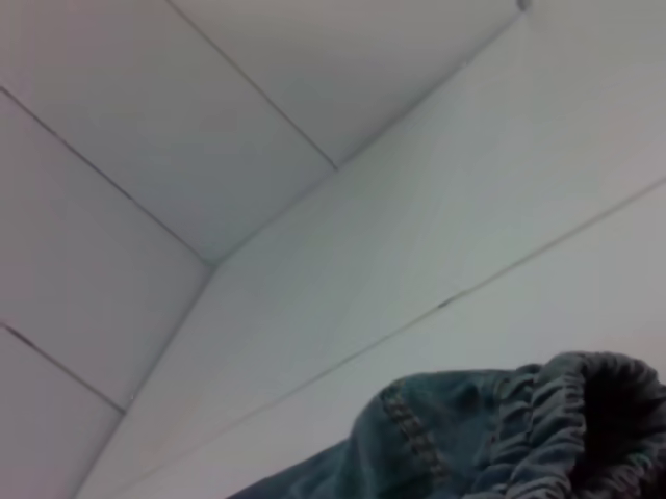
Input: So is the spot at (60, 125) further from the camera than 300 cm, would you say? (yes/no)
Output: no
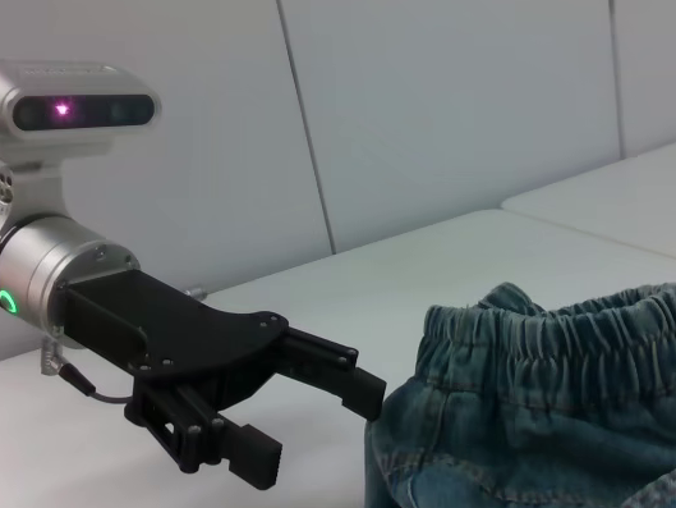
Input: So is the spot at (304, 224) further from the camera than 51 cm, would you say? (yes/no)
Output: yes
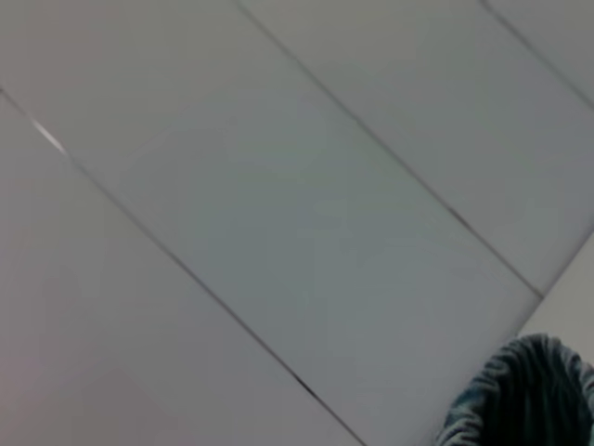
Input: So is the spot at (565, 132) further from the camera than 210 cm, would you say? (yes/no)
Output: no
